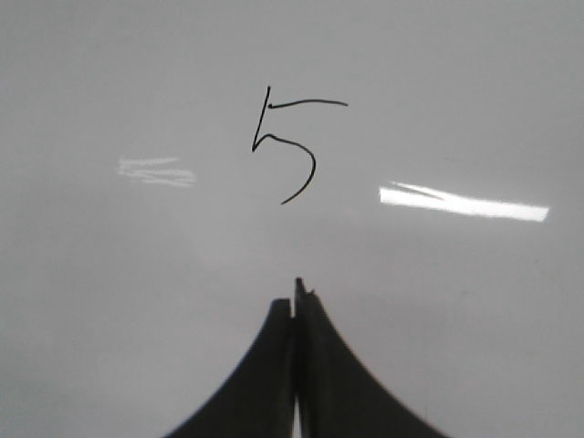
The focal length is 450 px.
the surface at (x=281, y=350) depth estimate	0.086 m
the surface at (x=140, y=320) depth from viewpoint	0.412 m
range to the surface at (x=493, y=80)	0.341 m
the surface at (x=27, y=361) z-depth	0.449 m
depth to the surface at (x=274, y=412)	0.067 m
